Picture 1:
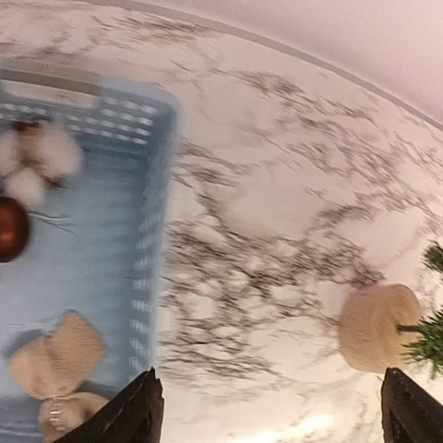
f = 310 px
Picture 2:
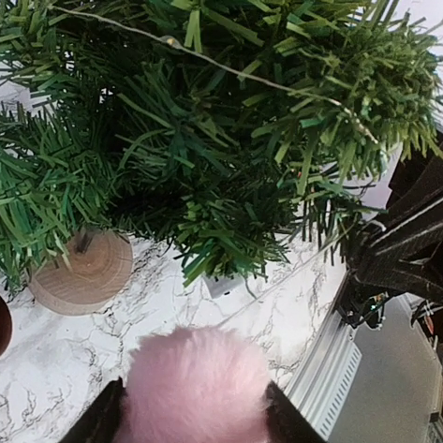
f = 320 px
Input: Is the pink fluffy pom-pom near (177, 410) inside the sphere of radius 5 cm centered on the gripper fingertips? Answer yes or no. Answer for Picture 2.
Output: yes
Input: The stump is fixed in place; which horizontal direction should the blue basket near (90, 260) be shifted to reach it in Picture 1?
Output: right
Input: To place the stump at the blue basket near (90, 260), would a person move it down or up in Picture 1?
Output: up
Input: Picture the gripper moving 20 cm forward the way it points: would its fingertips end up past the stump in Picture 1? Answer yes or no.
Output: yes
